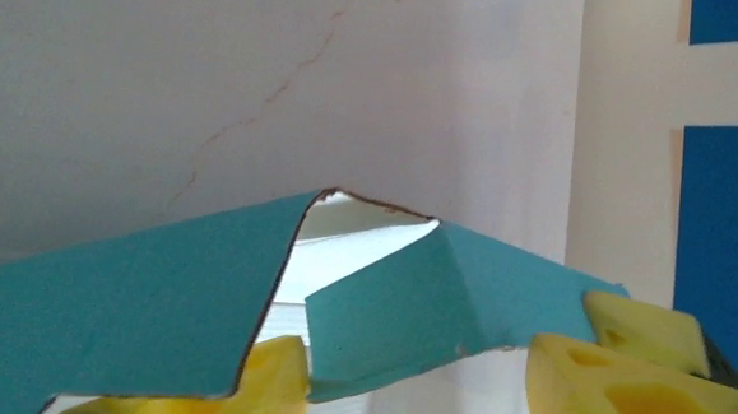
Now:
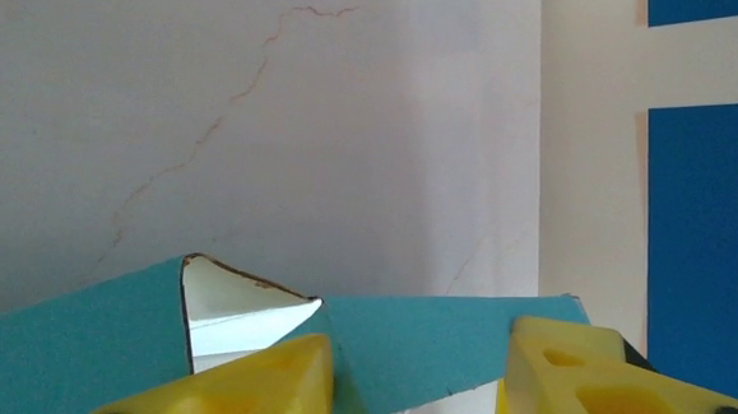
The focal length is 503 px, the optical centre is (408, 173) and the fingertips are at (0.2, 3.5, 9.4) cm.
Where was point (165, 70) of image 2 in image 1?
[244, 29]
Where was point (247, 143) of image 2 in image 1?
[311, 108]
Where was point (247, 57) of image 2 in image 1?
[316, 28]
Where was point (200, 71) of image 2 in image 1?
[274, 35]
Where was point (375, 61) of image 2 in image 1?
[428, 48]
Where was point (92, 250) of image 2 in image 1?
[171, 187]
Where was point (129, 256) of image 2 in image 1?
[201, 197]
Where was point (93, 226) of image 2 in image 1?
[173, 164]
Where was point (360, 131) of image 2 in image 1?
[410, 113]
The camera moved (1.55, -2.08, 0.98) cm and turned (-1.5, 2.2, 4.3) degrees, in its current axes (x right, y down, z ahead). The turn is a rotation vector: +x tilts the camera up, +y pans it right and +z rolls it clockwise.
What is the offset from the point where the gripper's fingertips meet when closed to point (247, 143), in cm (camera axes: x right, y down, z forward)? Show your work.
In image 1: (311, 108)
Lens distortion: small
With the camera's turn undone = (311, 108) rotated by (1.5, -2.2, -4.3) degrees = (285, 102)
Disparity in y = 102 - 143 = -41 px
Pixels from centre = 102 - 173 = -71 px
Depth = (focal length × move down - pixels from centre × move ahead) / disparity = (503 × (-2.08) - (-71) × 0.98) / (-41) = (-1046.24 - (-69.58)) / (-41) = -976.66 / (-41) = 23.8 cm
Right of the camera = (x - centre x) × depth / focal length = (247 - 408) × 23.8 / 503 = -7.6 cm
Down from the camera = (y - centre y) × depth / focal length = (143 - 173) × 23.8 / 503 = -1.4 cm
Offset = (right, down, depth) - fingertips = (-7.6, -1.4, 23.8) - (0.2, 3.5, 9.4) = (-7.8, -4.9, 14.4) cm
Is that point where the fingertips would close? no
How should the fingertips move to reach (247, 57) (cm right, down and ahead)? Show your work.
In image 1: (316, 28)
Lens distortion: small
With the camera's turn undone = (316, 28) rotated by (1.5, -2.2, -4.3) degrees = (284, 21)
Disparity in x = 284 - 247 = 37 px
Pixels from centre = 284 - 408 = -124 px
Depth = (focal length × move right - pixels from centre × move ahead) / disparity = (503 × 1.55 - (-124) × 0.98) / 37 = (779.65 - (-121.52)) / 37 = 901.17 / 37 = 24.4 cm
Right of the camera = (x - centre x) × depth / focal length = (247 - 408) × 24.4 / 503 = -7.8 cm
Down from the camera = (y - centre y) × depth / focal length = (57 - 173) × 24.4 / 503 = -5.6 cm
Offset = (right, down, depth) - fingertips = (-7.8, -5.6, 24.4) - (0.2, 3.5, 9.4) = (-8.0, -9.1, 15.0) cm
Is that point where the fingertips would close? no
